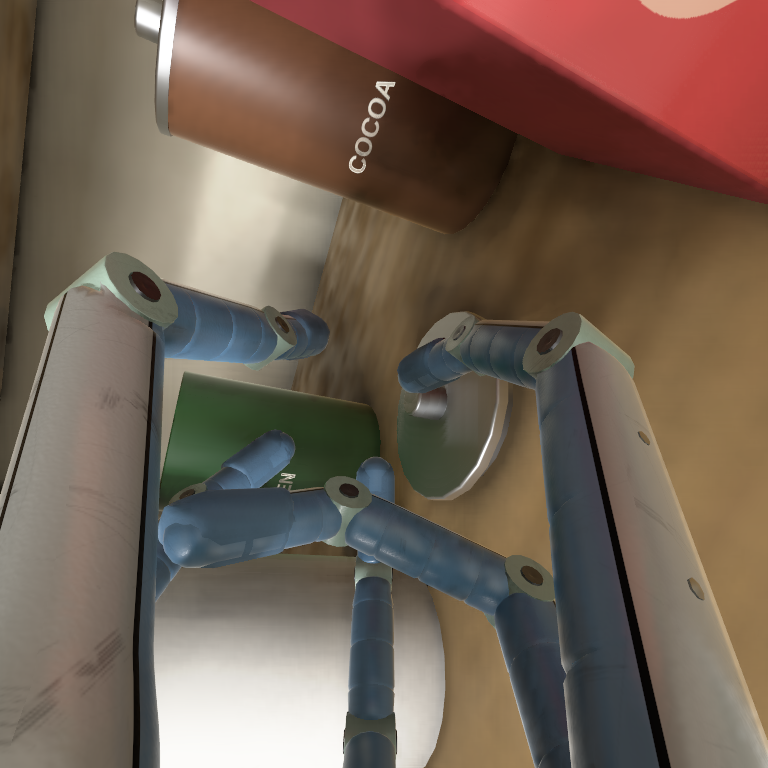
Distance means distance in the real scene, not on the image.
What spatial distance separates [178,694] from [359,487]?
0.100 m

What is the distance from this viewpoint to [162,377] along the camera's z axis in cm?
6.7

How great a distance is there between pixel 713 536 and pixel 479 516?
91 millimetres

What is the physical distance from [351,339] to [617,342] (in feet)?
0.871

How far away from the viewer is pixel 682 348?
123mm

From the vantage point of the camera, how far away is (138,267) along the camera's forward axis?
7.6 cm

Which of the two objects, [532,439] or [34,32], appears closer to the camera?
[532,439]

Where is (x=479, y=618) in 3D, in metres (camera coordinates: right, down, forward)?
(0.036, 0.089, 0.177)

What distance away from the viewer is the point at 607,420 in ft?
0.201

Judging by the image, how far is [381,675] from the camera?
0.135 meters

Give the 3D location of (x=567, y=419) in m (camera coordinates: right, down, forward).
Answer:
(0.026, 0.005, 0.066)

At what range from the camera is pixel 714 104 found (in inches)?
3.36

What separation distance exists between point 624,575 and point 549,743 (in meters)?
0.054

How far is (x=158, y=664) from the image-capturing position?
15.1 cm

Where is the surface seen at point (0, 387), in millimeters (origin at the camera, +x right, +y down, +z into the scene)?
(-393, 4, 474)

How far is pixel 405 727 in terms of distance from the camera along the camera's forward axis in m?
0.179

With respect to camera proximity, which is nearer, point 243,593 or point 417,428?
point 243,593

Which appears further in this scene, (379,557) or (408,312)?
(408,312)

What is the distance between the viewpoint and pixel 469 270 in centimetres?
23.2

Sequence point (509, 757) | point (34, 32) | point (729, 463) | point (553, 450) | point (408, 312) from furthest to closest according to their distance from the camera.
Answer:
point (34, 32), point (408, 312), point (509, 757), point (729, 463), point (553, 450)

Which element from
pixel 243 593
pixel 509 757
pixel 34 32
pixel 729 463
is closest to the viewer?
pixel 729 463

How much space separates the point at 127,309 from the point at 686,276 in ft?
0.441

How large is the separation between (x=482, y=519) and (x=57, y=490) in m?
0.164
